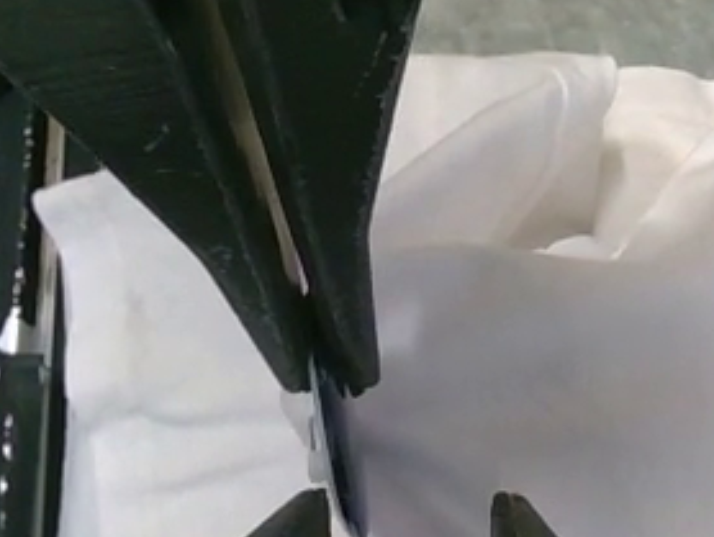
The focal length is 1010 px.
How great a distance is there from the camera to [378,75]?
0.103 metres

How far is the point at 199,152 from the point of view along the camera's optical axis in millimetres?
109

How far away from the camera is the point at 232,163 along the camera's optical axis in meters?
0.114

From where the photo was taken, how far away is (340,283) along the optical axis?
0.435ft

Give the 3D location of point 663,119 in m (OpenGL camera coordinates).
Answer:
(0.089, 0.043, -0.292)

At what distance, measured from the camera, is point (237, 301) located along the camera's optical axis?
13.4 centimetres

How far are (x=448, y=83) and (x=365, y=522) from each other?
220mm

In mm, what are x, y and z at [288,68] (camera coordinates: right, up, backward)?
(-6, 19, -100)

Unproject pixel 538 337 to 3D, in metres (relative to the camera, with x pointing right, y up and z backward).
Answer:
(0.034, -0.013, -0.185)

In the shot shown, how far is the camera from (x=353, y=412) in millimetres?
181

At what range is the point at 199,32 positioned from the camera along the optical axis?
0.327 ft

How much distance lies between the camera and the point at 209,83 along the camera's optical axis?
0.342ft

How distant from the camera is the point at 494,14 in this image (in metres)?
0.375
